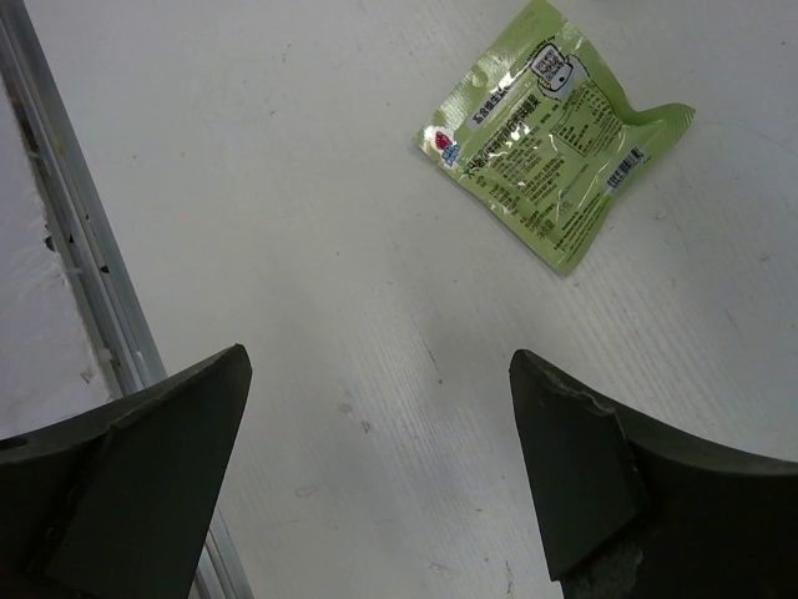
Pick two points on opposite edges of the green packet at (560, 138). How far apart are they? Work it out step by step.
Real size ≈ 9.6 cm
Edges: (473, 67), (623, 189)
Size in pixels = sqrt((623 - 473)^2 + (189 - 67)^2) = 193 px
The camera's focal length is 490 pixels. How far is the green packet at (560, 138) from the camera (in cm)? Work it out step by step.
Depth = focal length * real size / size in pixels = 490 * 9.6 / 193 = 24.4 cm
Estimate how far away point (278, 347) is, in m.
0.280
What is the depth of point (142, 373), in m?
0.307
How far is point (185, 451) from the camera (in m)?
0.105
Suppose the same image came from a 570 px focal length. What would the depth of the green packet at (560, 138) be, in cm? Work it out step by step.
Depth = focal length * real size / size in pixels = 570 * 9.6 / 193 = 28.4 cm
